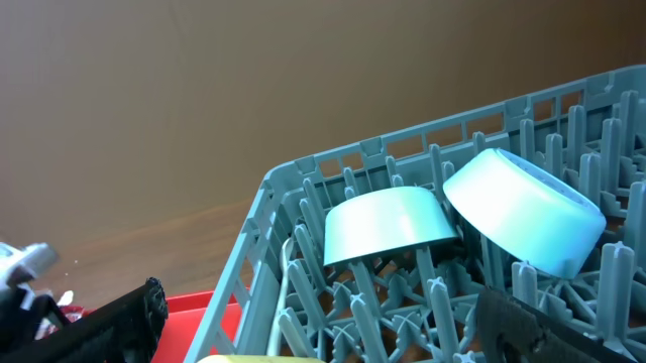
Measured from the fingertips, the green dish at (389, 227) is 164 mm away.
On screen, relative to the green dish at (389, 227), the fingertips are lower.
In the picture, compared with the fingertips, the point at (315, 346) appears lower.
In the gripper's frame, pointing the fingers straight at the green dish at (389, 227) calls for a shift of 52 mm right and 65 mm down.
